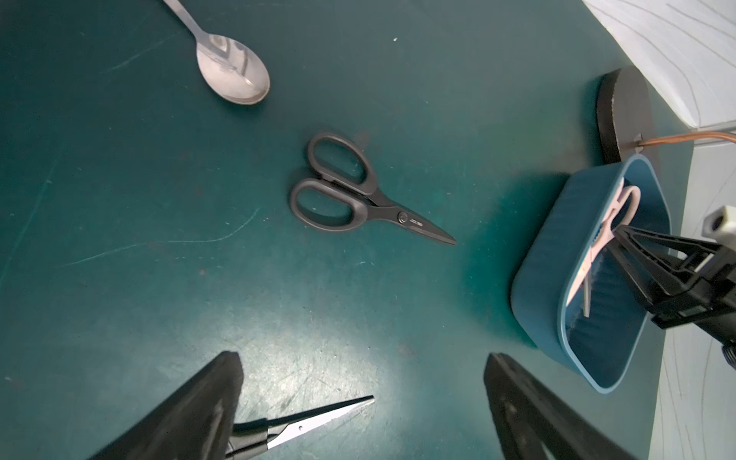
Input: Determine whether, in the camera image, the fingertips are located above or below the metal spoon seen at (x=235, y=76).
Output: below
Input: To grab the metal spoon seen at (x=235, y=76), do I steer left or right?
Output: left
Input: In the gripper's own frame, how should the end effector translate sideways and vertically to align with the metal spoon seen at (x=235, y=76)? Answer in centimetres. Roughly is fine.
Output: left 8cm / up 9cm
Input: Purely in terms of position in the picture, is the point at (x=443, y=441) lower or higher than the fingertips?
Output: lower
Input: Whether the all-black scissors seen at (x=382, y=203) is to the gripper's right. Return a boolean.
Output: true
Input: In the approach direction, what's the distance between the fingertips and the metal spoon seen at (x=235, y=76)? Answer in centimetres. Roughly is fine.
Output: 12cm
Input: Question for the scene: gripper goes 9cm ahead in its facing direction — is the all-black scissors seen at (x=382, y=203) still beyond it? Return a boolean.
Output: true
